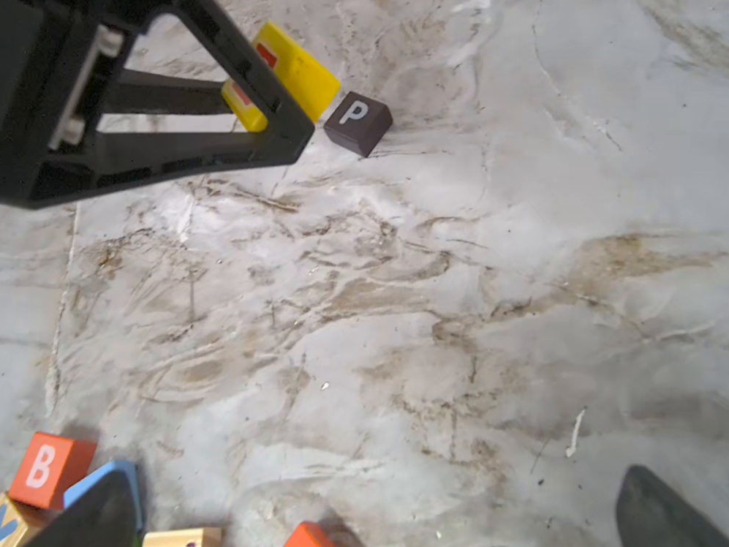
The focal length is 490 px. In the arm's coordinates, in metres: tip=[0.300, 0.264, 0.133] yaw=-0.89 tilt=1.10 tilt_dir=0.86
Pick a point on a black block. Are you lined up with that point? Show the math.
Black block: pixel (355, 127)
Spot straight below the gripper: (477, 537)
Offset right in the image ≈ -0.047 m
Offset up in the image ≈ 0.191 m
Image right, in the arm's axes = (cos(yaw), sin(yaw)) = (cos(-0.89), sin(-0.89)) = (0.629, -0.777)
Image up, in the arm's axes = (-sin(yaw), cos(yaw)) = (0.777, 0.629)
Move = offset right × image right + offset up × image up = -0.047 × (0.629, -0.777) + 0.191 × (0.777, 0.629) = (0.119, 0.157) m
Target = tip + move = (0.300, 0.264) + (0.119, 0.157) = (0.419, 0.421) m
Length of the move = √(0.119² + 0.157²) = 0.197 m
Lined up (within 0.02 m)? 0.197 ≥ 0.02, so no
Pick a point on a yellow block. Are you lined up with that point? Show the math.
Yellow block: pixel (307, 78)
Spot straight below the gripper: (477, 537)
Offset right in the image ≈ -0.023 m
Offset up in the image ≈ 0.111 m
Image right, in the arm's axes = (cos(yaw), sin(yaw)) = (cos(-0.89), sin(-0.89)) = (0.629, -0.777)
Image up, in the arm's axes = (-sin(yaw), cos(yaw)) = (0.777, 0.629)
Move = offset right × image right + offset up × image up = -0.023 × (0.629, -0.777) + 0.111 × (0.777, 0.629) = (0.072, 0.088) m
Target = tip + move = (0.300, 0.264) + (0.072, 0.088) = (0.372, 0.352) m
Length of the move = √(0.072² + 0.088²) = 0.114 m
Lined up (within 0.02 m)? 0.114 ≥ 0.02, so no
